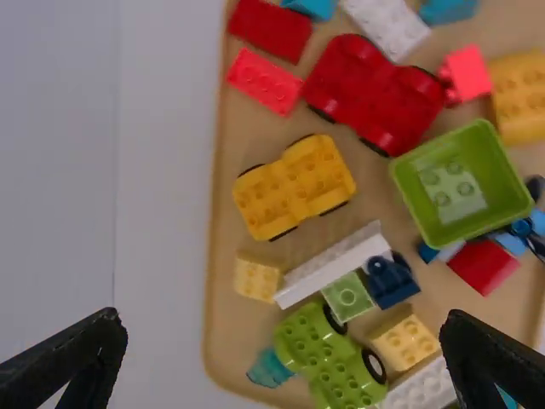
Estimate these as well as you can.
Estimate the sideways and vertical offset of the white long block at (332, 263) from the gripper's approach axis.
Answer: Right 1.5 inches, then down 2.7 inches.
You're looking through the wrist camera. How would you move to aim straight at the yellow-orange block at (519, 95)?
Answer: Right 6.2 inches, then up 1.7 inches.
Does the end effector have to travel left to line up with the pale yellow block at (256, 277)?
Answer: Yes.
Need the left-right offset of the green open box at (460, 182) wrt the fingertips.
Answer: Right 4.8 inches.
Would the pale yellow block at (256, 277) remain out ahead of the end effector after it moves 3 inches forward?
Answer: Yes.
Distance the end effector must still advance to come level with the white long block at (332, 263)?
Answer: 5.1 inches.
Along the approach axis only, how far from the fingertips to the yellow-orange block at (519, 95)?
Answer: 6.1 inches.
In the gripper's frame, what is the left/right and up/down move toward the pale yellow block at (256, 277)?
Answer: Left 0.8 inches, then down 4.2 inches.
